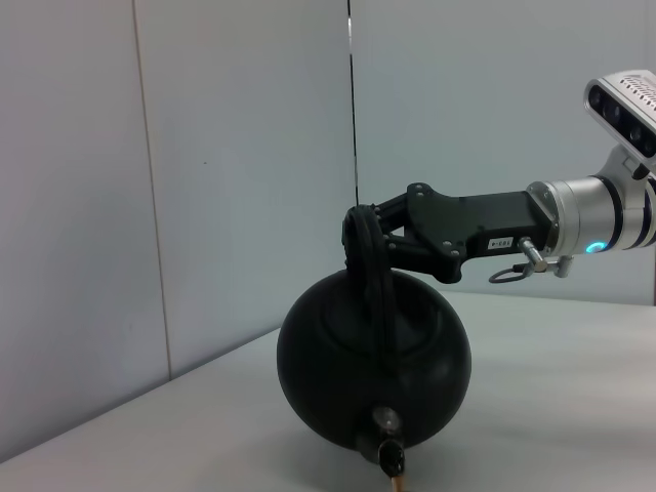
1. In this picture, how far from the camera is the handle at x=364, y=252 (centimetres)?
36.8
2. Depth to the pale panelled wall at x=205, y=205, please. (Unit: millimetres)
661
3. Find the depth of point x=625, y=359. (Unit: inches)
23.4
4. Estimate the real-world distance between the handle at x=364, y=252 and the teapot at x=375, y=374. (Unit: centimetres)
7.1
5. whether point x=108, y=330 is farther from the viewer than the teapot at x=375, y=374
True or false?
True.
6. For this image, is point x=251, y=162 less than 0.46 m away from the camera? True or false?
False.
